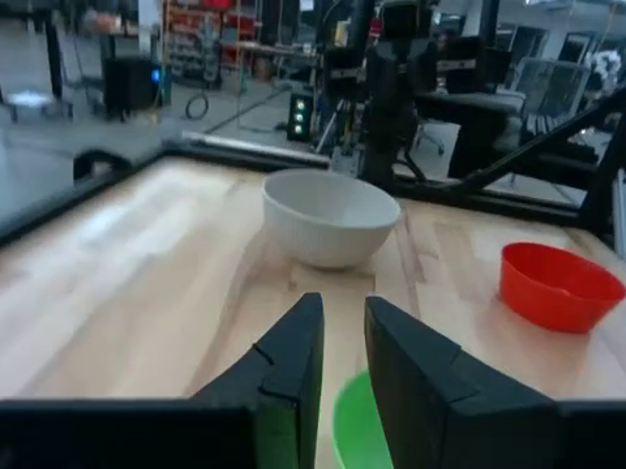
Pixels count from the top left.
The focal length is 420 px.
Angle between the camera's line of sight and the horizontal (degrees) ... 26
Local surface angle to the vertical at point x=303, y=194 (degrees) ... 30
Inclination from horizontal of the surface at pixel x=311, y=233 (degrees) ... 72
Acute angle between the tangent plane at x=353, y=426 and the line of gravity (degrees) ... 23
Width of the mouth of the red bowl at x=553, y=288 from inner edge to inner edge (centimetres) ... 11
